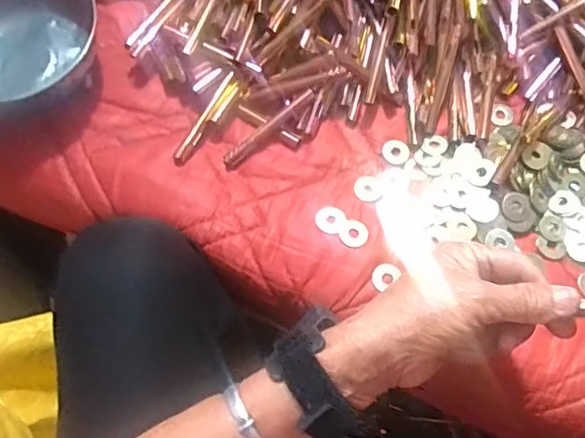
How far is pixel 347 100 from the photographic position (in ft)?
1.513

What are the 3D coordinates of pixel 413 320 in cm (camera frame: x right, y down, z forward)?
(6.5, 5.4, 28.9)

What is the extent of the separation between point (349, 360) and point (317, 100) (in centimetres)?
23.3

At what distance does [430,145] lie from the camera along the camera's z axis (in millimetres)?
446

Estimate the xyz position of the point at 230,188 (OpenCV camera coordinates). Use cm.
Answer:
(-4.8, -2.4, 43.8)

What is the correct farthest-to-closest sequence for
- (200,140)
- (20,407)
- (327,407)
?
1. (20,407)
2. (200,140)
3. (327,407)

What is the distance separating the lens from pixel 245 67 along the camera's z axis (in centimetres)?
45.9

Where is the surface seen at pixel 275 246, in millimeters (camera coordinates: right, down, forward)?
(-12, 21, 413)

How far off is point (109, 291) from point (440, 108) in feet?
0.969

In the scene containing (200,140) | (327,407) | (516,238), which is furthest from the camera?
(200,140)

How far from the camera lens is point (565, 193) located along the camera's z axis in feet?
1.376

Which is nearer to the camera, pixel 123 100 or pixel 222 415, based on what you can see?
pixel 222 415

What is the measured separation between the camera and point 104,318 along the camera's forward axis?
37.4cm

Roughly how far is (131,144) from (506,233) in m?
0.305

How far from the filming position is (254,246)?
41.6cm

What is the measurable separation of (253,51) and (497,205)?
23.4 cm

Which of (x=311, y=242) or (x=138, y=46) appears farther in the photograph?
(x=138, y=46)

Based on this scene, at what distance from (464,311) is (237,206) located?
0.205m

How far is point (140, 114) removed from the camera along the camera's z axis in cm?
46.8

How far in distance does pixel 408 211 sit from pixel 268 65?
0.559 feet

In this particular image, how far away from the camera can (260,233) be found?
41.9 cm

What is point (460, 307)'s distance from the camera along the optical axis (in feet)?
0.938
